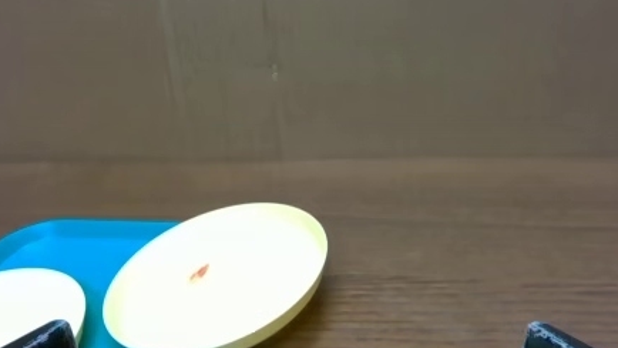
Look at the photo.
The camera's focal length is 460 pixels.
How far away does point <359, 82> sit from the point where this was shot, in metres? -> 0.587 metres
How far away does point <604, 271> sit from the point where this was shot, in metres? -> 0.381 metres
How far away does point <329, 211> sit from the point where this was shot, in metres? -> 0.510 metres
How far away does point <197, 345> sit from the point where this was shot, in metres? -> 0.326 metres
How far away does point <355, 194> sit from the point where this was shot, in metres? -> 0.544 metres
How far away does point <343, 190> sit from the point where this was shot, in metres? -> 0.554 metres
